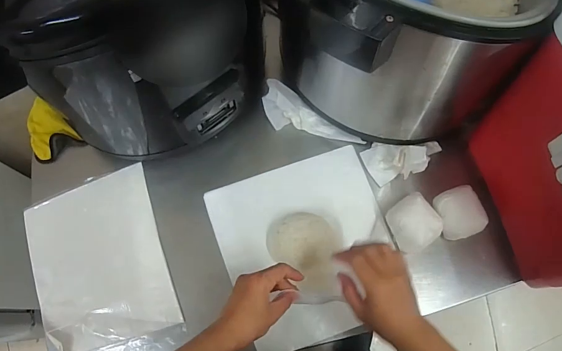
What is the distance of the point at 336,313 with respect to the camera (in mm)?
533

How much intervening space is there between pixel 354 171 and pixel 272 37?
0.31 meters

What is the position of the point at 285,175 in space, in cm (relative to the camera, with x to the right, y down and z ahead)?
(0.8, -0.1, 61.2)

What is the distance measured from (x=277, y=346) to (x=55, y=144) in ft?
1.72

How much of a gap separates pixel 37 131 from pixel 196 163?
324 millimetres

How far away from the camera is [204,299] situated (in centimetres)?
54.5

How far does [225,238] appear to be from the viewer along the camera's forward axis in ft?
1.90

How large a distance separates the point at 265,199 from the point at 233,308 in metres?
0.22

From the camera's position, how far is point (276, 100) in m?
0.58

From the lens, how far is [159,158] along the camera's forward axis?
615 mm

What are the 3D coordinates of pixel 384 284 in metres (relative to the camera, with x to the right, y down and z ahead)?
(0.108, 0.114, 0.383)

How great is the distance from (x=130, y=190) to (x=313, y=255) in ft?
1.03

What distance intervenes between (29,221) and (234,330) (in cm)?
45.4

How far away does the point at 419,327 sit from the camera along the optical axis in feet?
1.19

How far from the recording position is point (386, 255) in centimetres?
41.3

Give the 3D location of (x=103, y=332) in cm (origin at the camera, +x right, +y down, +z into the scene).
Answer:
(-28.3, 23.6, 51.9)

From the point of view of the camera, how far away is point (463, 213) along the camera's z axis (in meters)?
0.53

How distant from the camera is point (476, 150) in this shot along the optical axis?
583 mm
